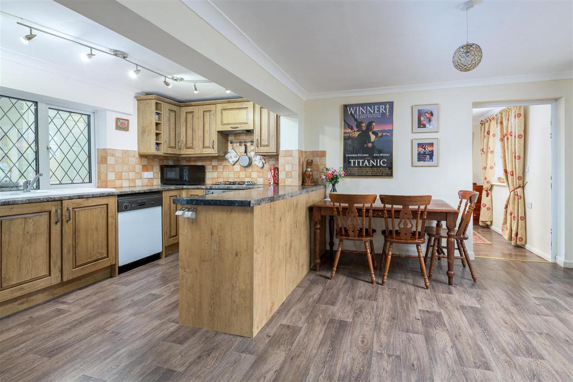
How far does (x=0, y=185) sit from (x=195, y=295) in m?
2.40

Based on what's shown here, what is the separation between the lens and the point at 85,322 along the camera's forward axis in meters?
2.25

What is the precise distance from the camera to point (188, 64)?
7.36 ft

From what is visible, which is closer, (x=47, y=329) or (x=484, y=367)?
(x=484, y=367)

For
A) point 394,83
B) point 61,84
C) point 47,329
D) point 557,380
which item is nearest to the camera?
point 557,380

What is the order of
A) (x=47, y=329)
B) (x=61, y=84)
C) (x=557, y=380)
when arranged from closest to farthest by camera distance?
1. (x=557, y=380)
2. (x=47, y=329)
3. (x=61, y=84)

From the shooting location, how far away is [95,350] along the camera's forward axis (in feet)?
6.21

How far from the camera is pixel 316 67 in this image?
10.9ft

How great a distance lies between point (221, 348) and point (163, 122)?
3.46 meters

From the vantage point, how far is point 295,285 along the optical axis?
2926 mm

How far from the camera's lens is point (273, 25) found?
93.3 inches

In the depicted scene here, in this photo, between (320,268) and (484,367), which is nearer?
(484,367)

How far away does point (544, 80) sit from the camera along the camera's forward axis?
3.59 meters

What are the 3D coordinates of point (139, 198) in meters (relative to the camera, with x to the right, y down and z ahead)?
(-1.73, 0.09, 3.56)

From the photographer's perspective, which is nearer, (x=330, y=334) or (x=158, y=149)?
(x=330, y=334)

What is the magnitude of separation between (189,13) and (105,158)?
2.71 m

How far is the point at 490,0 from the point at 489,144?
454cm

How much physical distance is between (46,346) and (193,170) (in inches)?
116

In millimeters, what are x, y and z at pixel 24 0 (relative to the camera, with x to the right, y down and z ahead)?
(-1776, -1292, 2055)

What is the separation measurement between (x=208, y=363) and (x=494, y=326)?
78.4 inches

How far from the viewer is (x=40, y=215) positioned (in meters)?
2.54

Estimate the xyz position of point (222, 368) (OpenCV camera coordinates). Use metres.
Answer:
(-0.36, 1.01, 1.72)

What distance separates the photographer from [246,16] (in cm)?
222
